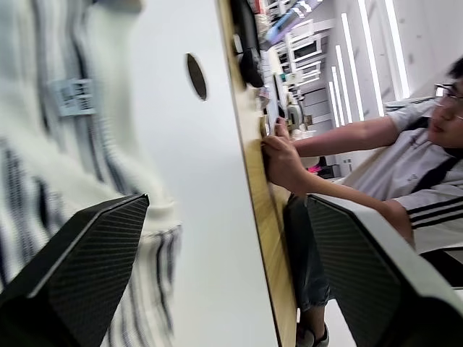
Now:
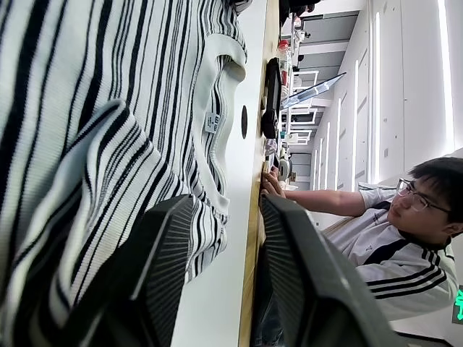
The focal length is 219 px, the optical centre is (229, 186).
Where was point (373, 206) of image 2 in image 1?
[408, 127]
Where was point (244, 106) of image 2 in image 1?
[189, 55]
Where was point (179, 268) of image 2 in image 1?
on the gripper
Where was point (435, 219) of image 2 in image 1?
out of view
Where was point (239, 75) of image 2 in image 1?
[130, 3]
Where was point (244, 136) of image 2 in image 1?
[203, 98]
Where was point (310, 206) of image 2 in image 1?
[332, 148]
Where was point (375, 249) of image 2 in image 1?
[422, 177]
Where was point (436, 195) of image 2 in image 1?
out of view
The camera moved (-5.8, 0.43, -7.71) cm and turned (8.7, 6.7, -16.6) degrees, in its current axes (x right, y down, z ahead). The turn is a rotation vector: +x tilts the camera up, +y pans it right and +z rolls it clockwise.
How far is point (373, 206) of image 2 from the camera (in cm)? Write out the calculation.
Match in image 1: (408, 127)
Lens distortion: small
With the camera's turn undone = (408, 127) rotated by (-8.7, -6.7, 16.6) degrees = (371, 209)
Shift in y = 209 - 206 = 3 px, too small to triangulate
Estimated depth: about 87.6 cm
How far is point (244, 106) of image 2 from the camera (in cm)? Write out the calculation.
Match in image 1: (189, 55)
Lens distortion: small
With the camera's turn undone = (189, 55) rotated by (-8.7, -6.7, 16.6) degrees = (199, 86)
Shift in x = 199 - 244 = -45 px
Pixels from centre = 199 - 229 = -30 px
Depth = (focal length * move right - pixels from centre * move ahead) / shift = (219 * (-5.8) - (-30) * (-7.71)) / (-45) = (-1270.2 - 231.3) / (-45) = -1501.5 / (-45) = 33.4 cm
